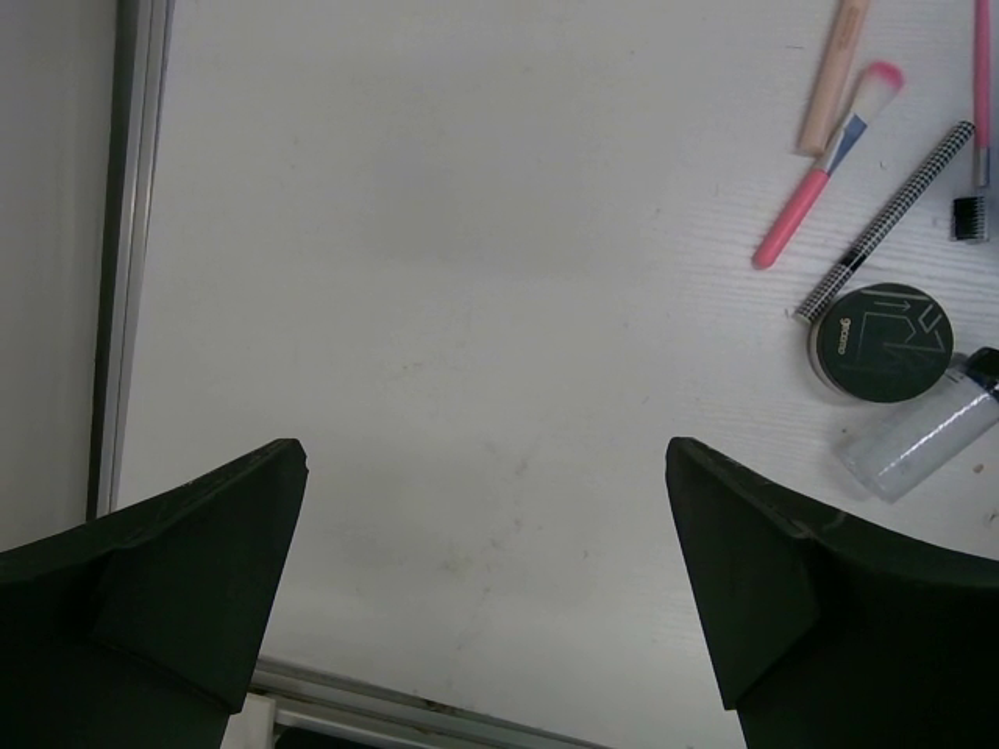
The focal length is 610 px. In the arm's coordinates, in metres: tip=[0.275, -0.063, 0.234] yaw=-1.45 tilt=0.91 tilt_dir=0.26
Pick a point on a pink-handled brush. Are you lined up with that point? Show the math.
Pink-handled brush: pixel (882, 81)
Where the gripper would land if lowered vertically: (561, 413)
Offset right in the image ≈ 0.178 m
Offset up in the image ≈ 0.180 m
Image right, in the arm's axes = (cos(yaw), sin(yaw)) = (cos(-1.45), sin(-1.45)) = (0.121, -0.993)
Image up, in the arm's axes = (-sin(yaw), cos(yaw)) = (0.993, 0.121)
Move = offset right × image right + offset up × image up = 0.178 × (0.121, -0.993) + 0.180 × (0.993, 0.121) = (0.200, -0.155) m
New position = tip + move = (0.275, -0.063) + (0.200, -0.155) = (0.475, -0.218) m
Distance to move = √(0.200² + (-0.155)²) = 0.253 m
Lined up (within 0.02 m)? 0.253 ≥ 0.02, so no
